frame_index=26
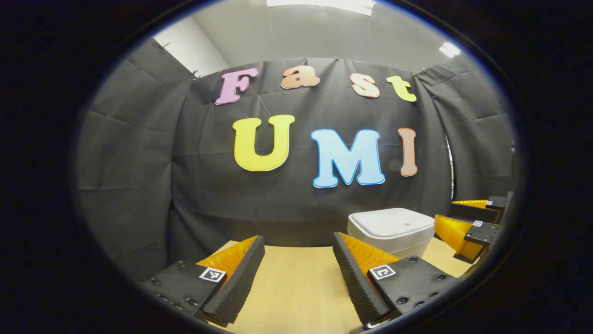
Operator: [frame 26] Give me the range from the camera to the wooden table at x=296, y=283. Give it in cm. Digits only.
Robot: 39.7
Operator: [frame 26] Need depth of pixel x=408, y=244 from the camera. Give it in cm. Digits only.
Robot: 23.1
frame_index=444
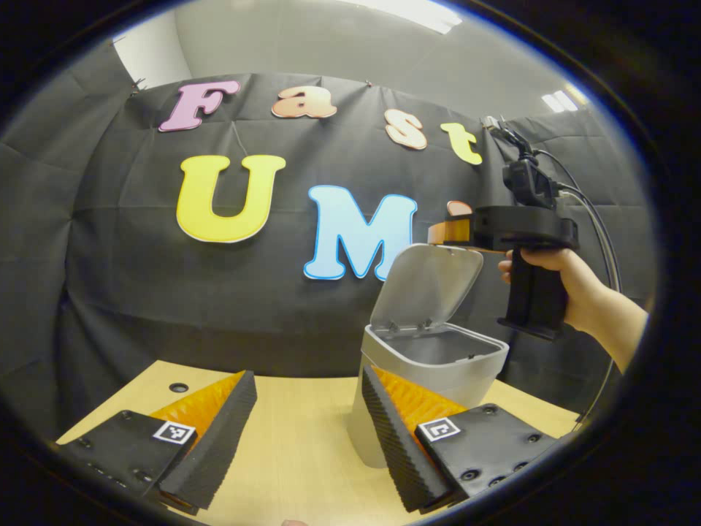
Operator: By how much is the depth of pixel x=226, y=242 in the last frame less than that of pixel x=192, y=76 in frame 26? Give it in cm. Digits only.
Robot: 18.9
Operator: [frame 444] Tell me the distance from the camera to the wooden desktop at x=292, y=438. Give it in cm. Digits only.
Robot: 34.5
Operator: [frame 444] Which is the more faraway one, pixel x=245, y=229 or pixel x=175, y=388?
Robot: pixel x=245, y=229
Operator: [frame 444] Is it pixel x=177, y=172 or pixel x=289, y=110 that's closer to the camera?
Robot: pixel x=177, y=172
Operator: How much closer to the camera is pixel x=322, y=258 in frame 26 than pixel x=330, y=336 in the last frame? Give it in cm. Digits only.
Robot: 15.1
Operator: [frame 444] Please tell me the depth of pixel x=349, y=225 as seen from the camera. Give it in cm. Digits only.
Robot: 73.4
